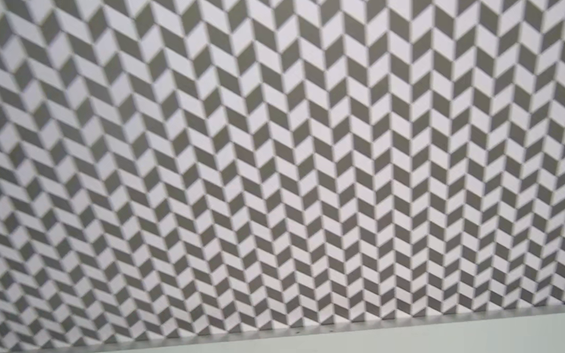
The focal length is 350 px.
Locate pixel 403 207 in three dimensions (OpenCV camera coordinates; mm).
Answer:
(165, 39, 455)

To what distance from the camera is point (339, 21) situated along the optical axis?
40.8cm

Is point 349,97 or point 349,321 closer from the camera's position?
point 349,97

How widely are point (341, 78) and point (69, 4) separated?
11.53 inches

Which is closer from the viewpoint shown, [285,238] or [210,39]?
[210,39]

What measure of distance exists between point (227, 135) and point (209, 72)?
0.07m

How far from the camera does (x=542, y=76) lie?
1.269ft

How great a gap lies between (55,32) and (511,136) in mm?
530

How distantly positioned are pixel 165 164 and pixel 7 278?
301mm

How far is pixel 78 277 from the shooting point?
1.816 ft

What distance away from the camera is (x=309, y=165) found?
1.508ft

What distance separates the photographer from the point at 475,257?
0.46m

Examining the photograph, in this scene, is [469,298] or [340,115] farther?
[469,298]

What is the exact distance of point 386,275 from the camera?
48.5 cm

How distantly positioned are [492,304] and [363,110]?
0.34 m

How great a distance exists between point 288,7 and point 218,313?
1.299 feet

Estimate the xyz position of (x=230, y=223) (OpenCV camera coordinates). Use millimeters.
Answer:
(-66, 63, 496)

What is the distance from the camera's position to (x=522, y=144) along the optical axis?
410 mm

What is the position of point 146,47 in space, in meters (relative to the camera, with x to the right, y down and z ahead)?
(-0.141, -0.125, 0.451)

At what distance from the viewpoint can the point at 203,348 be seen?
0.51m

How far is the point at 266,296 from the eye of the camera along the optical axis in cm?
52.1
